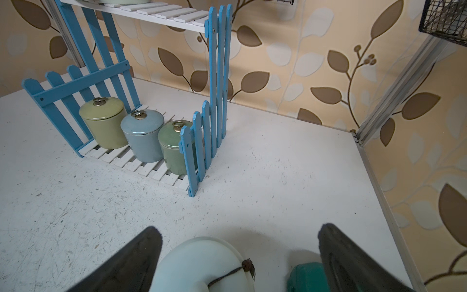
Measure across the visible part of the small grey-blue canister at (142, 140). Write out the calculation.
Real size ~ 10.9 cm
Edges: (142, 109), (142, 161)
Apparent size = 161 - 109 = 52 px
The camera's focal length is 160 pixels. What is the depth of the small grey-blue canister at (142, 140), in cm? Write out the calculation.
Distance from the camera = focal length * real size / apparent size = 160 * 10.9 / 52 = 33.5 cm
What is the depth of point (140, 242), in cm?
8.6
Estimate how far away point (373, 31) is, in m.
0.437
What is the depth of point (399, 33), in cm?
42.7
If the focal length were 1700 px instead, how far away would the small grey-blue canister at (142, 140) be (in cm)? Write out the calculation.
Distance from the camera = focal length * real size / apparent size = 1700 * 10.9 / 52 = 356.3 cm
